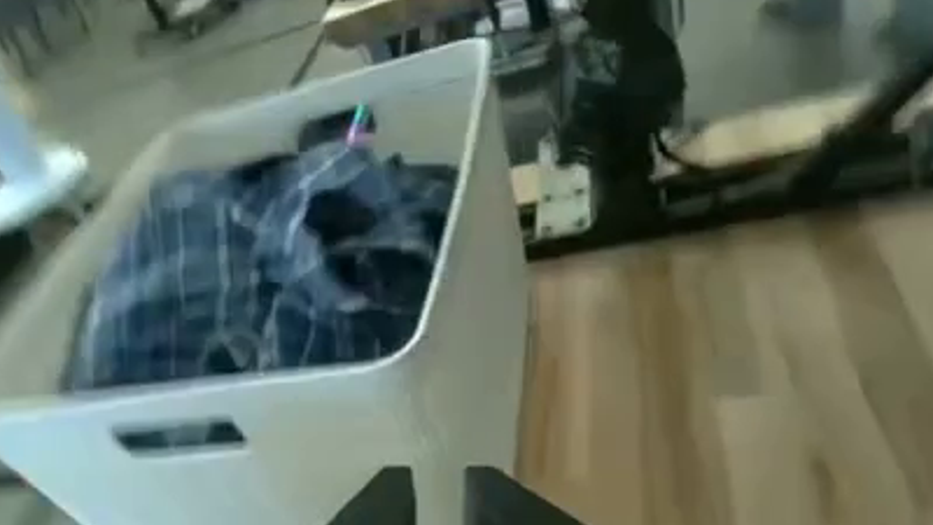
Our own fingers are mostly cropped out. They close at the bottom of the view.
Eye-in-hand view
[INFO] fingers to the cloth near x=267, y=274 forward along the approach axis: 0.33 m
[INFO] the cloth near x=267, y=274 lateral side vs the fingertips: left
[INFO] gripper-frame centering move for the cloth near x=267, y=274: 0.07 m to the left, 0.04 m down
